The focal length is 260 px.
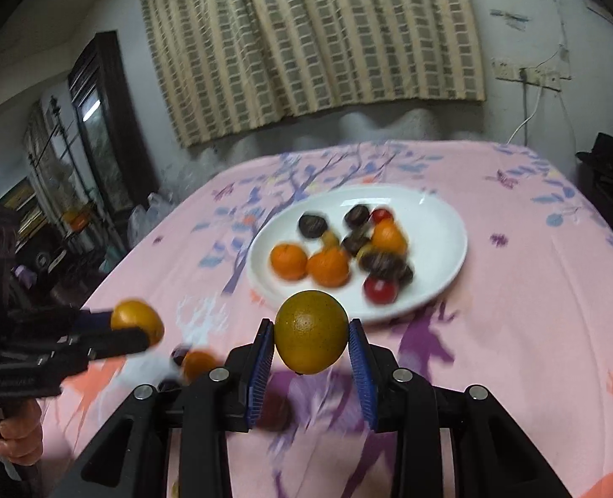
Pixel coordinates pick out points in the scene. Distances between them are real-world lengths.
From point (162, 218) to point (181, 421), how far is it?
1339 mm

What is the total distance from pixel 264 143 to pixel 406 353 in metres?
1.156

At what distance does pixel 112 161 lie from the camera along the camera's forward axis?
4.065 ft

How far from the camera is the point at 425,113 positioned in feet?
2.770

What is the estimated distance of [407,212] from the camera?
13.10 inches

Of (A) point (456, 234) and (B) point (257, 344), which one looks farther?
(A) point (456, 234)

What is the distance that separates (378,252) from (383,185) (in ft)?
0.615

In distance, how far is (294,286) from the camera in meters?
0.280

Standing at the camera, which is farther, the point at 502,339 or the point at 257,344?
the point at 502,339

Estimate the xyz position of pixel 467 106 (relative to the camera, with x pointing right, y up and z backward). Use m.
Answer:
(0.622, 0.569, -0.758)

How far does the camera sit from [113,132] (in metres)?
1.101

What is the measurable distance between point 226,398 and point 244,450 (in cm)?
13.9

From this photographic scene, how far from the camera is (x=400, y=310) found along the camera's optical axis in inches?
7.36

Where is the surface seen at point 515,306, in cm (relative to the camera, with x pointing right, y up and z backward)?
(19.6, -5.1, -18.1)

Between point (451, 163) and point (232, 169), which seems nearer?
point (451, 163)

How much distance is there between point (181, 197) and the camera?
46.14 inches

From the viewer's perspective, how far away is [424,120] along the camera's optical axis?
0.864 meters

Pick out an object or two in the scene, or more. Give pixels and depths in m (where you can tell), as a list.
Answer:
- glass cabinet (96, 133)
- greenish-yellow citrus fruit (311, 338): 0.107 m
- pink tablecloth (542, 311)
